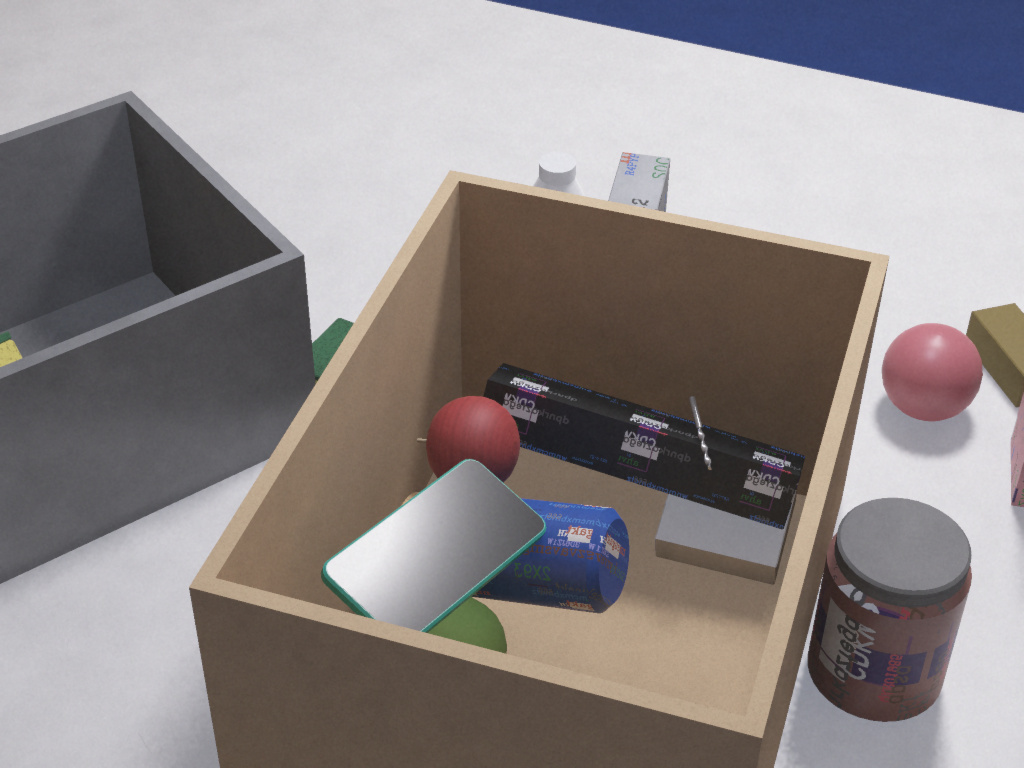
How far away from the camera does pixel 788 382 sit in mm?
1174

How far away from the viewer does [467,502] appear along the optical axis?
102.5cm

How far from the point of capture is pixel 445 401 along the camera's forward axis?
1.241m

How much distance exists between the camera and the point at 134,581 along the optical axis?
117.2 cm

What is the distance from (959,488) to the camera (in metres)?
1.248

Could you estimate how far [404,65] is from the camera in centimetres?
168.6

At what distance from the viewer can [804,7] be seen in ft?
11.879

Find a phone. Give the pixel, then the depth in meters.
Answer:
(434,549), 0.993 meters

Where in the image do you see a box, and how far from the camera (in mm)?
(648, 446), 1138 mm

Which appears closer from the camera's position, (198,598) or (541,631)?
(198,598)

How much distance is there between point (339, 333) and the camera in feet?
4.343

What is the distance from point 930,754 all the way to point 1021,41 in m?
2.743

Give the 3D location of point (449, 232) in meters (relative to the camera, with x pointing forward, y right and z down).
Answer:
(1.158, -0.042, -0.103)

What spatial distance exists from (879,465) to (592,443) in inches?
9.83

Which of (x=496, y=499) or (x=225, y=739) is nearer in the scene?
(x=225, y=739)

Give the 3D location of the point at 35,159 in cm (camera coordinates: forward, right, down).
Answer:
(129.7, -36.3, -17.1)

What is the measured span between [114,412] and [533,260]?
303 millimetres

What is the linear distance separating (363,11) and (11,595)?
0.826 metres

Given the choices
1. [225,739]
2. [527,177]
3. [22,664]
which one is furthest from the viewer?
[527,177]
